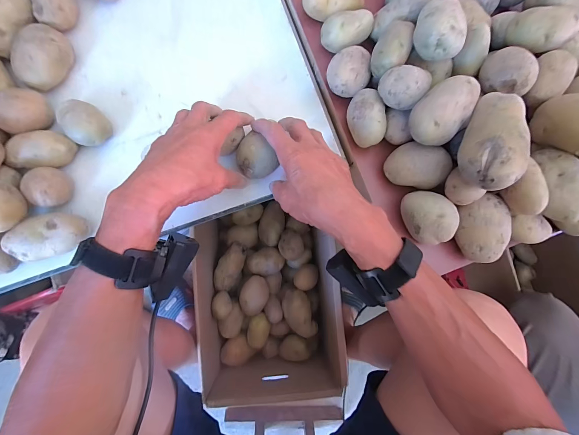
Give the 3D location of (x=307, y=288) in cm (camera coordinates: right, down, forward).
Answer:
(4.1, 16.1, 63.1)

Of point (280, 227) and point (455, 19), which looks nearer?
point (455, 19)

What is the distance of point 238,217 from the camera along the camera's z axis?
2.143ft

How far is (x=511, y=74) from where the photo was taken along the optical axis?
1.072ft

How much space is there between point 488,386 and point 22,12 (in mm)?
676

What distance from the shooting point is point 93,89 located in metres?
0.397

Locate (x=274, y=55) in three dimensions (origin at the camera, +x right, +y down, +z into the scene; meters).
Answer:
(-0.022, -0.246, 0.419)

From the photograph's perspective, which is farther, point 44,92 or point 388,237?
point 44,92

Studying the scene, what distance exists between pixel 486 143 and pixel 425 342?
212mm

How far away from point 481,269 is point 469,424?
0.452 m

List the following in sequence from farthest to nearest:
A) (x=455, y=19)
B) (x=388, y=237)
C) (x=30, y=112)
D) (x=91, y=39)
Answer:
(x=91, y=39), (x=30, y=112), (x=455, y=19), (x=388, y=237)

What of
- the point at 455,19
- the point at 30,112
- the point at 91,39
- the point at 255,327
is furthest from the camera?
the point at 255,327

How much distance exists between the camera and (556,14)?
340 mm

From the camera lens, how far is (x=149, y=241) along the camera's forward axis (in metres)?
0.253

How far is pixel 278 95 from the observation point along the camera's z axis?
41.2 cm

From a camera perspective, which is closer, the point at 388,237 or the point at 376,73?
the point at 388,237

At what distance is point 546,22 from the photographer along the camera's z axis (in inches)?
13.43

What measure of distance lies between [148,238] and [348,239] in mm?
184

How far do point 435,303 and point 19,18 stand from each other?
603 mm

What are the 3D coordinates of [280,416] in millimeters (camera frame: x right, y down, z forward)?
(-23, 506, 702)

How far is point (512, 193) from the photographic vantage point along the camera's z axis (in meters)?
0.323

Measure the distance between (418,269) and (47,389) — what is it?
12.79 inches

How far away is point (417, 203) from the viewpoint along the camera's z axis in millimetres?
340
